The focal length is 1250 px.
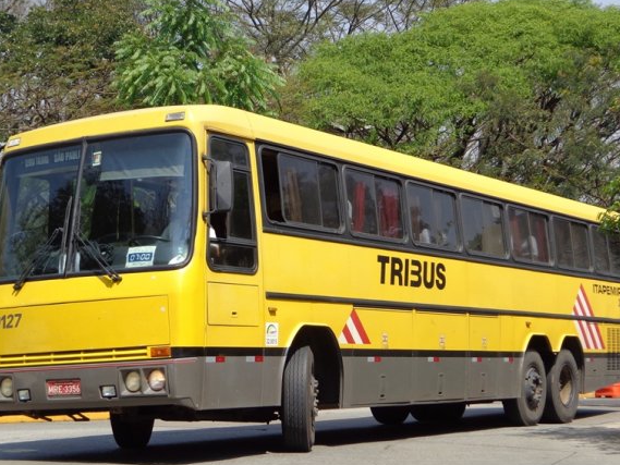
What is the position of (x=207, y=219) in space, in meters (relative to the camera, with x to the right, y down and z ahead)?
(-0.93, -0.12, 11.29)

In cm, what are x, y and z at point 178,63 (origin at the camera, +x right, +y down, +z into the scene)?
(-226, -289, 2136)

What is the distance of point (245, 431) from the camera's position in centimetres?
1665

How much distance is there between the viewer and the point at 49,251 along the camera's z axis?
11.8m

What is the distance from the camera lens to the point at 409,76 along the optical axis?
38.4 metres

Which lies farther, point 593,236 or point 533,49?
point 533,49

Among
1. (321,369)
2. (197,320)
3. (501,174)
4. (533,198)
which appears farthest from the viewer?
(501,174)

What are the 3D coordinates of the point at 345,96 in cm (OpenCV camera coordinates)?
(109, -412, 3772)

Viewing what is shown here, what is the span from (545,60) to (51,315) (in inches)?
1162

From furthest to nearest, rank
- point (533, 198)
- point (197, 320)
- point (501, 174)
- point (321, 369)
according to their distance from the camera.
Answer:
1. point (501, 174)
2. point (533, 198)
3. point (321, 369)
4. point (197, 320)

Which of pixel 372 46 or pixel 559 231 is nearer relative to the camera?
pixel 559 231

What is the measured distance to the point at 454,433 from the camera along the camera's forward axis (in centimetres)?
1611

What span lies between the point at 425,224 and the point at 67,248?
524cm

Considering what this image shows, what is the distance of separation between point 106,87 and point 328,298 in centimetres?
1782

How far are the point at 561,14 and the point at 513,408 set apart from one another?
81.4 ft

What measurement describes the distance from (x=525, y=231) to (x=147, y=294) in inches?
333

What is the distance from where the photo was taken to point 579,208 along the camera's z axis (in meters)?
20.1

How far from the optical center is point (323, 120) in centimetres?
3741

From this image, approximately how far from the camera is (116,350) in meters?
11.1

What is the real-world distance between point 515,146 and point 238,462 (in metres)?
28.1

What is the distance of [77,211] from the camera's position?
1166cm

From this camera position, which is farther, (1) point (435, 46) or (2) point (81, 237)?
(1) point (435, 46)

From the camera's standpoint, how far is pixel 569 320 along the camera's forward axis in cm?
1898
